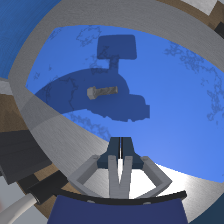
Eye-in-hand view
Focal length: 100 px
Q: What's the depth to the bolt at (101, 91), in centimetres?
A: 15.6
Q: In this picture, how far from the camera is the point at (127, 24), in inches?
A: 6.5
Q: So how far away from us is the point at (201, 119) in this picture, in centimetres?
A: 12.6
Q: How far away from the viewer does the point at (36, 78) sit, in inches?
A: 8.9
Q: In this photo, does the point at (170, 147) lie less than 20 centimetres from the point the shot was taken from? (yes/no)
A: yes
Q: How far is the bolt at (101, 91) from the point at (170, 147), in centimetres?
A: 14.2
